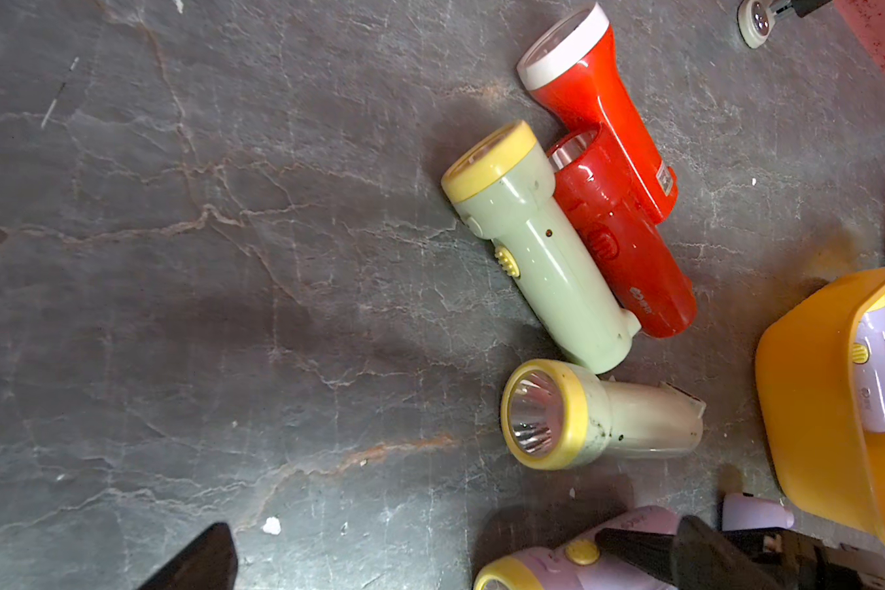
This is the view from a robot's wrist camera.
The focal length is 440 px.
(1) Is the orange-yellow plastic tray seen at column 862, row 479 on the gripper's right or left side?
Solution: right
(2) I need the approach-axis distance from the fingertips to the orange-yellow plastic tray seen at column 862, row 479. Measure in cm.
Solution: 14.1 centimetres
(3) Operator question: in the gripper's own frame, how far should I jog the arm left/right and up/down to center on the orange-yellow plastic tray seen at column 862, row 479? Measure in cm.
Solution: right by 26.4 centimetres and down by 14.2 centimetres
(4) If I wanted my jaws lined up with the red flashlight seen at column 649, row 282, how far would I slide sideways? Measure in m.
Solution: right by 0.106 metres
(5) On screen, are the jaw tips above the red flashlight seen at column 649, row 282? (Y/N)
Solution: N
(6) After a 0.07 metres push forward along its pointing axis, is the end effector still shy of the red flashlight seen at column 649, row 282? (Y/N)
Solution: Y
